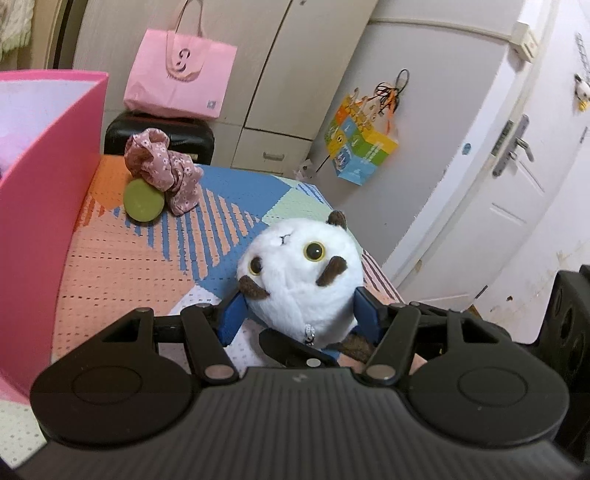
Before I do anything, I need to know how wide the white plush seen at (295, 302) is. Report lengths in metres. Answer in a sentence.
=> I'd estimate 0.062 meters.
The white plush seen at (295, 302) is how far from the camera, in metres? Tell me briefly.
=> Roughly 0.133 meters.
